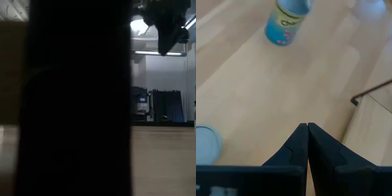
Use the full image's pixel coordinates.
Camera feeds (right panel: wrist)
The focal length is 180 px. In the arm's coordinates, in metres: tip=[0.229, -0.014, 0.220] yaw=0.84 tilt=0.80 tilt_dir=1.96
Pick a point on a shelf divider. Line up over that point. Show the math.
Shelf divider: at (391, 82)
Where the gripper would land: (242, 153)
Gap right in the picture: about 0.234 m
Gap up in the picture: about 0.121 m
Picture right, in the arm's axes = (cos(yaw), sin(yaw)) = (cos(0.84), sin(0.84)) = (0.667, 0.745)
Picture up, in the arm's axes = (-sin(yaw), cos(yaw)) = (-0.745, 0.667)
Move = gap right * picture right + gap up * picture up = 0.234 * (0.667, 0.745) + 0.121 * (-0.745, 0.667) = (0.066, 0.255) m
Goal = tip + move = (0.229, -0.014) + (0.066, 0.255) = (0.295, 0.241) m
Distance to move = sqrt(0.066^2 + 0.255^2) = 0.263 m
Lined up before the move (within 0.02 m)? 0.263 >= 0.02, so no
